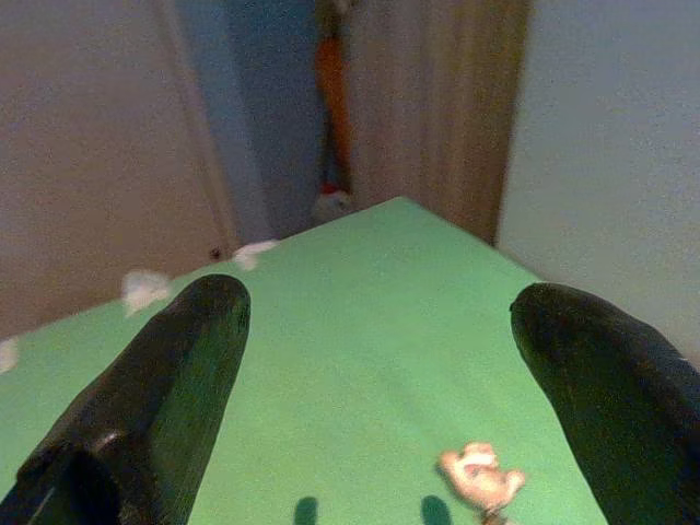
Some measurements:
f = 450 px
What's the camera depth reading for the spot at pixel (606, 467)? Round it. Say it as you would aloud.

Seven centimetres.

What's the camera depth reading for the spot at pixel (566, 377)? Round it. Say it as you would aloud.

Eight centimetres.

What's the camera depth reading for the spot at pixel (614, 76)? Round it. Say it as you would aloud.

Thirty-two centimetres.

